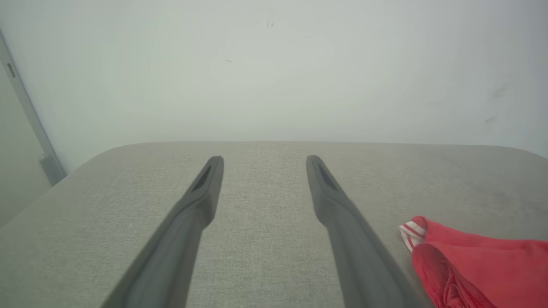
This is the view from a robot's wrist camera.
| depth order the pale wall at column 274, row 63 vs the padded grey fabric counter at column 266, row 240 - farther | the pale wall |
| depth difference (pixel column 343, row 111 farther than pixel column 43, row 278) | 44.2cm |
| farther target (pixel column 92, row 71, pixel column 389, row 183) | pixel column 92, row 71 |
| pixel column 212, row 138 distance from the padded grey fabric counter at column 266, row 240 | 48.7cm |
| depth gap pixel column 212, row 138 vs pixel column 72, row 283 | 47.8cm |
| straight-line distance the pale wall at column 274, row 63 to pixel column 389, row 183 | 41.2cm |
